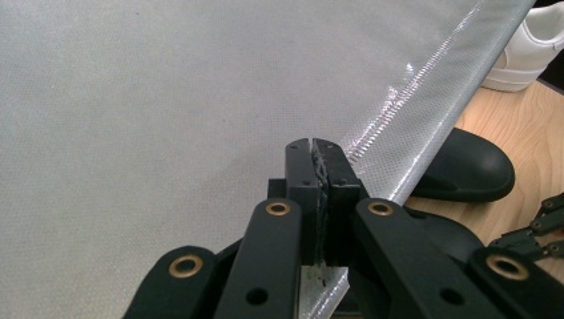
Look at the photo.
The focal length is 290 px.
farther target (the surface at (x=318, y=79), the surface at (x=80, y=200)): the surface at (x=318, y=79)
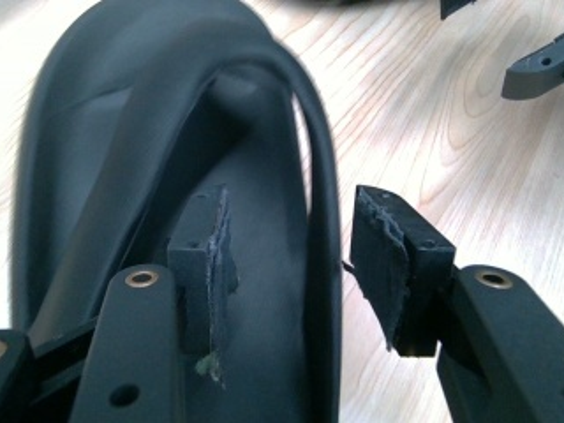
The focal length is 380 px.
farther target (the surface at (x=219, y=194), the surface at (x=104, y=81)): the surface at (x=104, y=81)
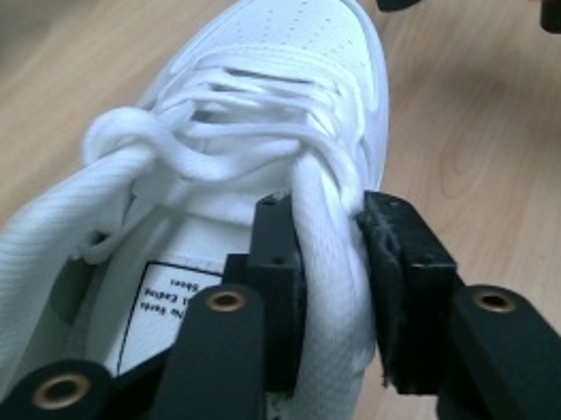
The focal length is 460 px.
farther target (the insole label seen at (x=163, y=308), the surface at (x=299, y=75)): the surface at (x=299, y=75)
